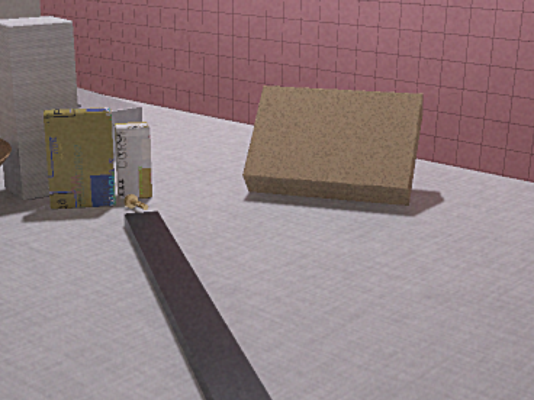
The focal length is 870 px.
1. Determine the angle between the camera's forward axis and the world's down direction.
Roughly 72°.
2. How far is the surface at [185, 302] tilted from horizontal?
Roughly 0°.
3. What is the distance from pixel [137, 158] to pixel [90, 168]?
Roughly 3.5cm.
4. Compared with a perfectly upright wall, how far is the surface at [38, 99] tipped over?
Roughly 0°.
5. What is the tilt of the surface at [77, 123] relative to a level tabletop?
Roughly 90°.
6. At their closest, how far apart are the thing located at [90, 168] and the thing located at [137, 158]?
Roughly 0.3cm.
